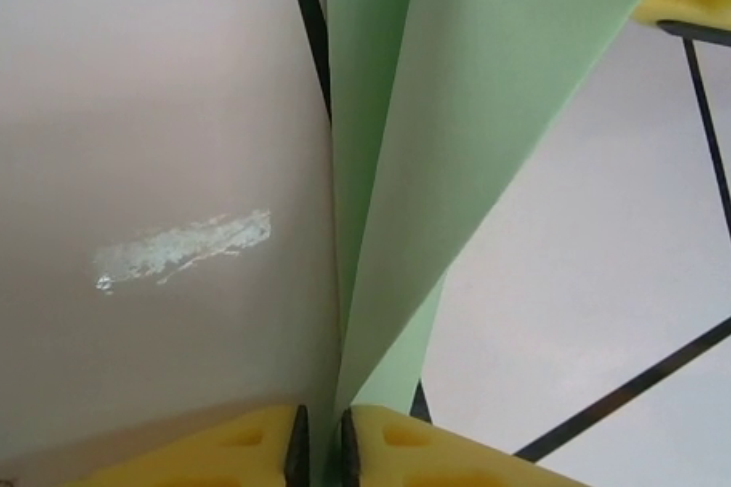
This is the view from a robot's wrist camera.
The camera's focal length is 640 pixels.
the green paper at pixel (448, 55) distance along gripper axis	17 millimeters.
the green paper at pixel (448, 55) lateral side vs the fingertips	Right.
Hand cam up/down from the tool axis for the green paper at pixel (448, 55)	Up.
